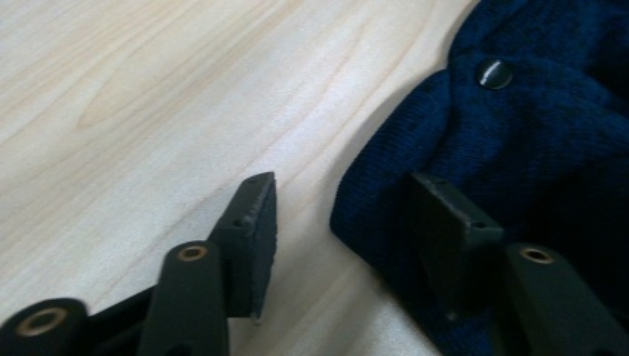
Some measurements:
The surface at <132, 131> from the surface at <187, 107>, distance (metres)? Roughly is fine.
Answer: About 0.02 m.
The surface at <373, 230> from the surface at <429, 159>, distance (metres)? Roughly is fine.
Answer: About 0.03 m.
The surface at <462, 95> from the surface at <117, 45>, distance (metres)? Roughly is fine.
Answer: About 0.13 m.
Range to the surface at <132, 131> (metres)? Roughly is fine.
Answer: About 0.11 m.
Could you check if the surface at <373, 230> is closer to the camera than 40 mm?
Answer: No.
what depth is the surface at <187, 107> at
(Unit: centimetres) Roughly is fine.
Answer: About 12 cm.
